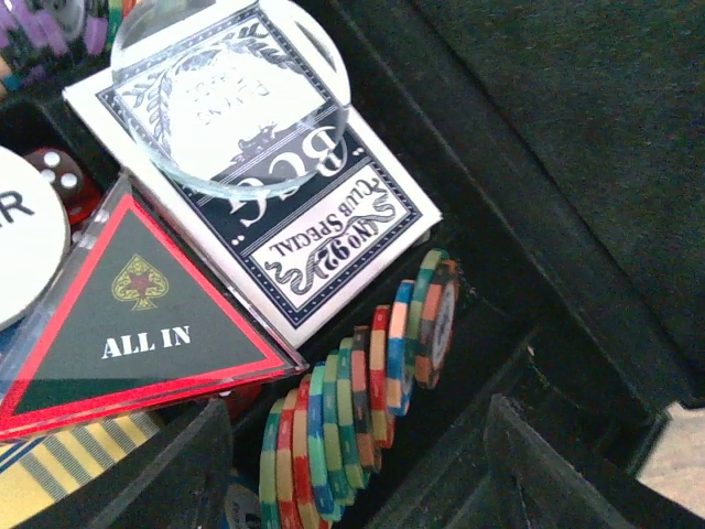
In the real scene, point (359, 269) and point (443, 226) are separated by 1.4 in, point to point.
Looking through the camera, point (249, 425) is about 4.4 in away.
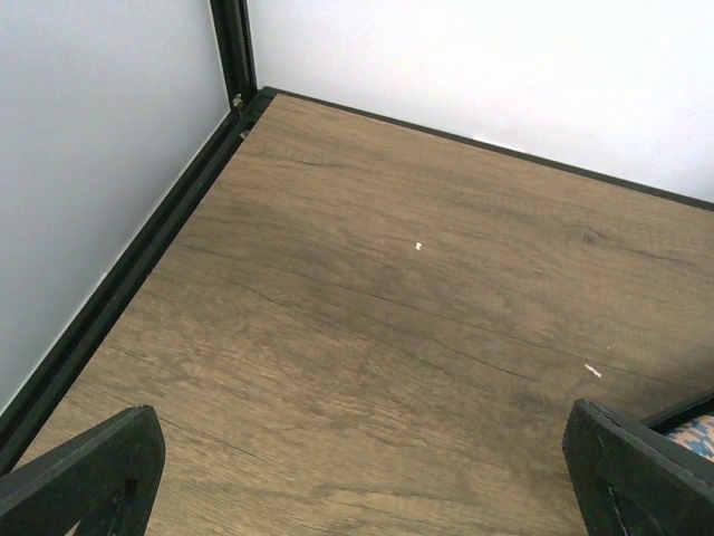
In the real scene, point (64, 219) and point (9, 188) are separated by 2.2 in, point to point.
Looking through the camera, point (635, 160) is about 19.2 in away.
